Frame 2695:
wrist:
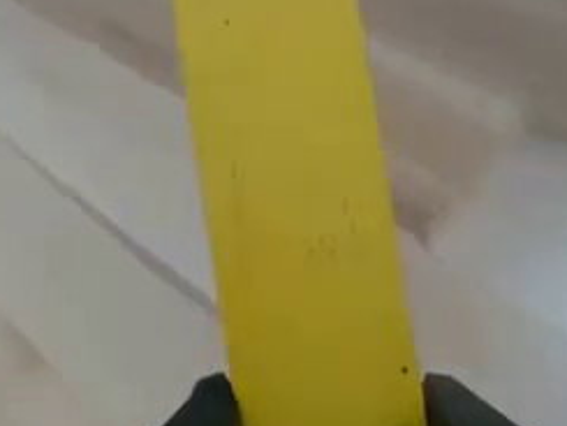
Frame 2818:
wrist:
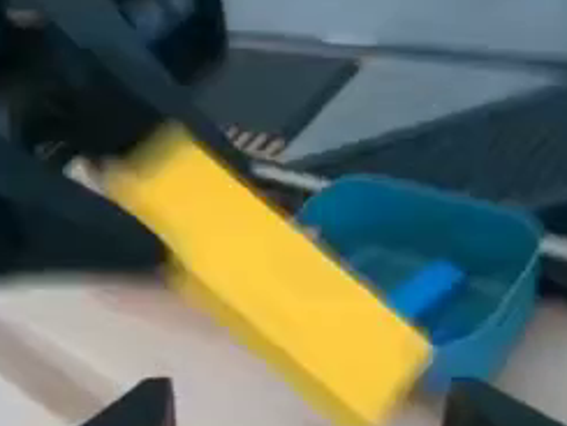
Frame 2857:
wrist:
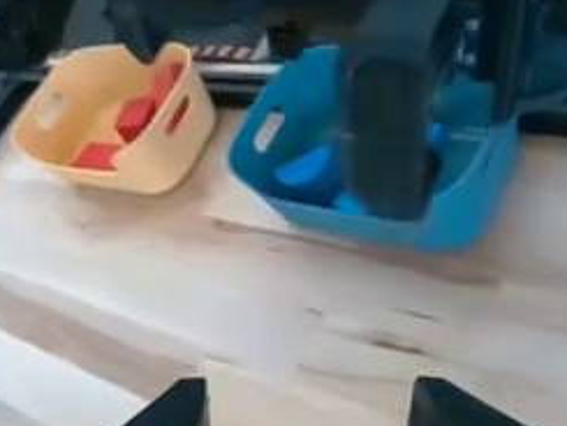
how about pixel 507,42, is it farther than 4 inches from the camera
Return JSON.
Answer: {"value": true}
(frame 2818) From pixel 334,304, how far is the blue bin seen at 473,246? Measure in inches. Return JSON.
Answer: {"value_in": 13.0}
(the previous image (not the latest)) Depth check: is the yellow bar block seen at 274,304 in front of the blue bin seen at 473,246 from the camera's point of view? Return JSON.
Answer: {"value": true}
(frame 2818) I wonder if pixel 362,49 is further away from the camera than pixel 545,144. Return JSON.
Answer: {"value": true}
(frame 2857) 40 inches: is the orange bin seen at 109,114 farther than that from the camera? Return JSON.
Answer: {"value": false}
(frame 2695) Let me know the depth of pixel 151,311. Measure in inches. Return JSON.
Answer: {"value_in": 8.3}
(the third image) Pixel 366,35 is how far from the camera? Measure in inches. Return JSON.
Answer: {"value_in": 6.6}
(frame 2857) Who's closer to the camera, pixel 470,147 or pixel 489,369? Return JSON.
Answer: {"value": "pixel 489,369"}
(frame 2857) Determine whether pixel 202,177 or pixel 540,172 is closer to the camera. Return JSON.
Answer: {"value": "pixel 540,172"}
